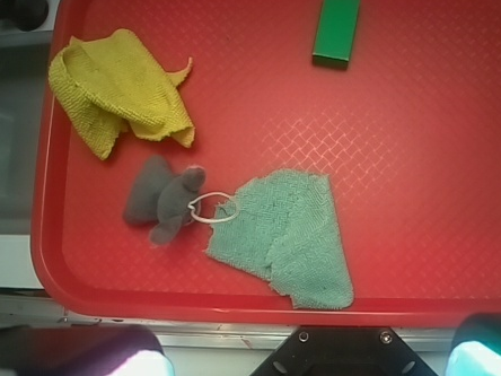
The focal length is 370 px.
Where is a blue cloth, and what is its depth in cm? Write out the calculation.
Position in the image: (288, 233)
Edges: (215, 260), (340, 233)
Size in pixels = √((340 − 215)² + (260 − 233)²) = 128 px
Real size ≈ 9.6 cm
Distance from the camera = focal length × real size / size in pixels = 370 × 9.6 / 128 = 27.8 cm
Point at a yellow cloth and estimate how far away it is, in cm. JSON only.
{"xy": [119, 93], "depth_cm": 26.5}
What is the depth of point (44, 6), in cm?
31.2
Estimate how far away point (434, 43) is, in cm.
30.1
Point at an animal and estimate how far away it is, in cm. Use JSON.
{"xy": [160, 198], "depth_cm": 25.2}
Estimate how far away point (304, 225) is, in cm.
28.0
